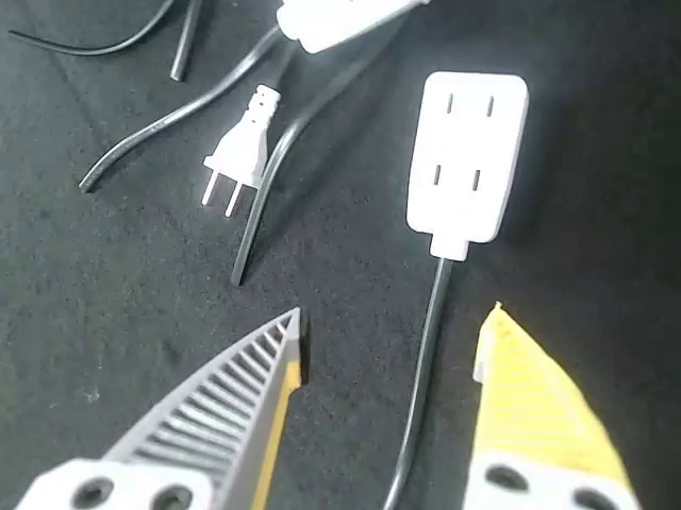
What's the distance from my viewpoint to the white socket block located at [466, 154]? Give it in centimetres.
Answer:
about 15.0 centimetres
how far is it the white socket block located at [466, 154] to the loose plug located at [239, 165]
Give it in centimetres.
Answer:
about 8.6 centimetres
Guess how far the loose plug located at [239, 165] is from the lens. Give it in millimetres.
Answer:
about 189 millimetres
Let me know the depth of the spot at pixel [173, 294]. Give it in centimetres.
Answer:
about 21.2 centimetres
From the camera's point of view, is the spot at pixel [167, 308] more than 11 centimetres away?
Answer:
yes
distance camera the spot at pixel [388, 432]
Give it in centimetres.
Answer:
about 17.3 centimetres
